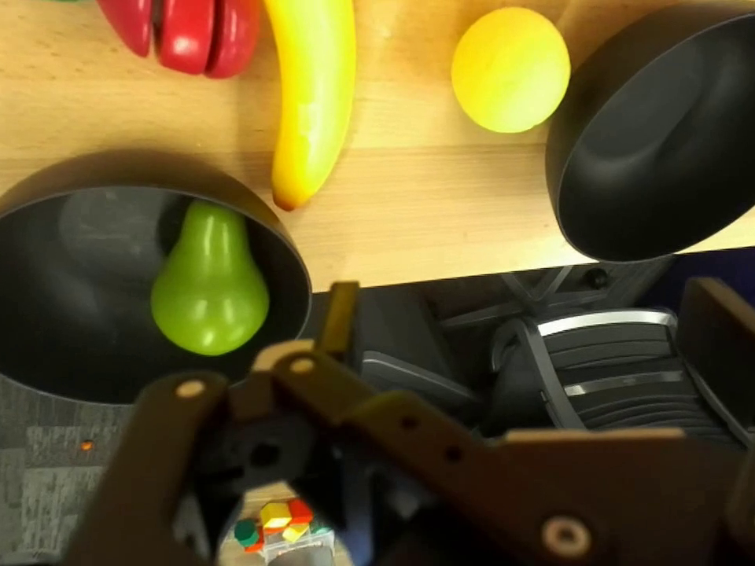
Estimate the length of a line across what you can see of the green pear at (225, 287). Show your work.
Physical size ≈ 6.1 cm
Edge pixels: (165, 260), (269, 307)
Size in pixels = sqrt((269 - 165)^2 + (307 - 260)^2) = 114 px
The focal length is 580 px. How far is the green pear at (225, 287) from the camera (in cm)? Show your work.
Distance = focal length * physical size / size in pixels = 580 * 6.1 / 114 = 31.0 cm
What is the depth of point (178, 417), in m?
0.096
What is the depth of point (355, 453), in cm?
9.2
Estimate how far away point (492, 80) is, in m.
0.281
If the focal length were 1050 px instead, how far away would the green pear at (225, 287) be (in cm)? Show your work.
Distance = focal length * physical size / size in pixels = 1050 * 6.1 / 114 = 56.2 cm
